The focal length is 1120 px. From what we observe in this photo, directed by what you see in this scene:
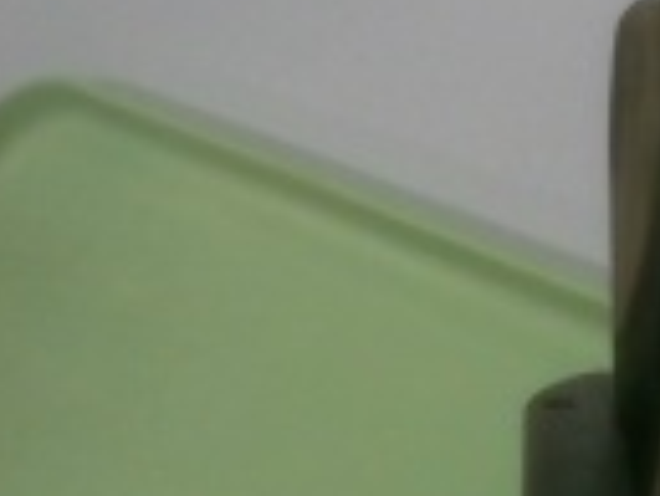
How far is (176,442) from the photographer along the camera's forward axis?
0.304 m

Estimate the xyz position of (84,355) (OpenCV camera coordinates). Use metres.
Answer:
(-0.068, 0.032, 0.338)

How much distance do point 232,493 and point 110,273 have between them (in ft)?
0.297

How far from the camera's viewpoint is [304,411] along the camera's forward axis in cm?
28.5

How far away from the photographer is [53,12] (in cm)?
42.8

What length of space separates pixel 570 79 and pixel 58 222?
16.9cm

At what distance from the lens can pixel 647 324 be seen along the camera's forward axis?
0.084 m

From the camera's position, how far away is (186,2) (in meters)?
0.391

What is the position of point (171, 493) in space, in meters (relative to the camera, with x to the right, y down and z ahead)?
(-0.040, 0.064, 0.296)

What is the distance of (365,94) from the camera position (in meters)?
0.326

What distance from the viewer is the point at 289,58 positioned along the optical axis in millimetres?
350

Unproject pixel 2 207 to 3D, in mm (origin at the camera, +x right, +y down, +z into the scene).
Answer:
(-102, -11, 388)

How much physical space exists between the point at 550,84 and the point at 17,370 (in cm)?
17.8

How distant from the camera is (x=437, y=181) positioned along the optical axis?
11.69 inches

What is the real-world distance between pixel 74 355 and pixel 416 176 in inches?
4.52

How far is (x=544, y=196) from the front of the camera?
0.904 feet
